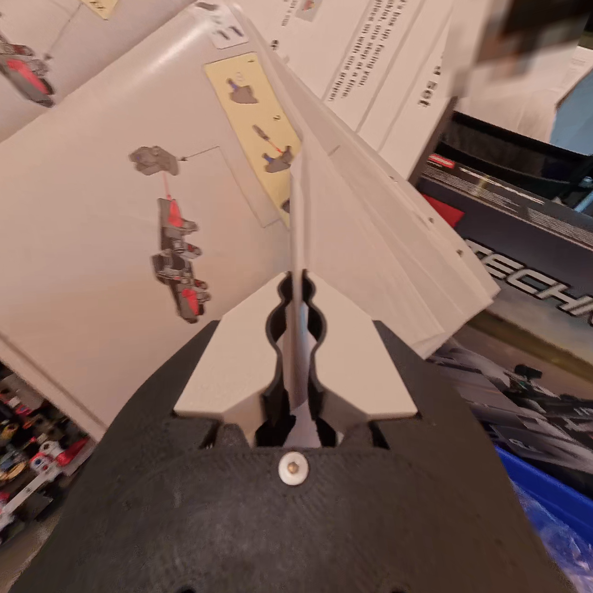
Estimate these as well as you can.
Along the camera's viewing axis, the build diagram near column 176, row 256 is 14 centimetres out.
Of the printed sheet near column 369, row 64 and pixel column 137, row 148, the one farther from the camera is the printed sheet near column 369, row 64.
From where the picture was taken, the single page near column 296, row 224 is about 15 centimetres away.
Looking through the camera, pixel column 100, row 115 is about 13 centimetres away.
Comparing pixel column 365, row 15 and pixel column 43, row 270, the smaller distance from the camera belongs to pixel column 43, row 270.
In camera coordinates, pixel column 27, row 182 has a depth of 12 centimetres.
